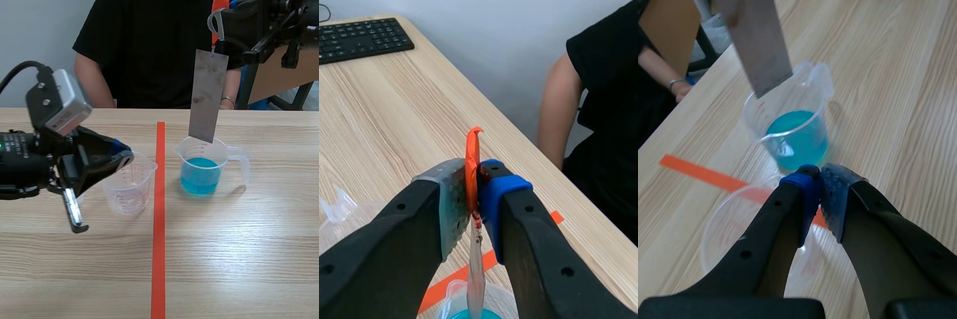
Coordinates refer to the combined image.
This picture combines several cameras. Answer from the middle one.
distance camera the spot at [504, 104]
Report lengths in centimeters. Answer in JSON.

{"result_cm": 95.4}

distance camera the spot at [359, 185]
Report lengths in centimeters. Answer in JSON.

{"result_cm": 47.1}

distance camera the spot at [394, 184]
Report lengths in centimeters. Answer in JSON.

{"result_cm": 47.9}

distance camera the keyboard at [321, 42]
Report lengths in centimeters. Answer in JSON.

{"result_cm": 66.6}

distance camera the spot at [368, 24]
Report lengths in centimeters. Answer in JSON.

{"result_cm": 72.8}

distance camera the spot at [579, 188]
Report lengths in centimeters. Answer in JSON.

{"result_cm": 71.4}

